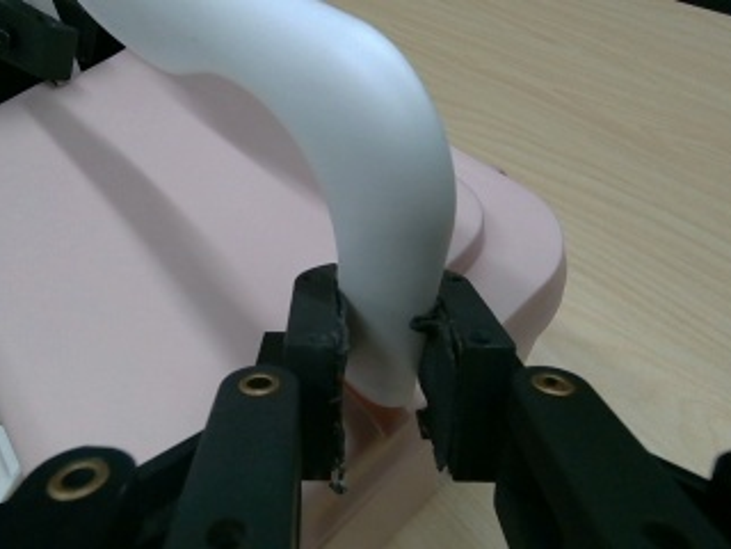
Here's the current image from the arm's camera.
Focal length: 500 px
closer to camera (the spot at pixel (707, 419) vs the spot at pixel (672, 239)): The spot at pixel (707, 419).
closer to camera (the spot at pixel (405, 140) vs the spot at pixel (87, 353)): The spot at pixel (405, 140).
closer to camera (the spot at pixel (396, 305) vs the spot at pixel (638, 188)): The spot at pixel (396, 305).
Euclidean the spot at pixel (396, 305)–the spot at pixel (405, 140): 3.0 cm.
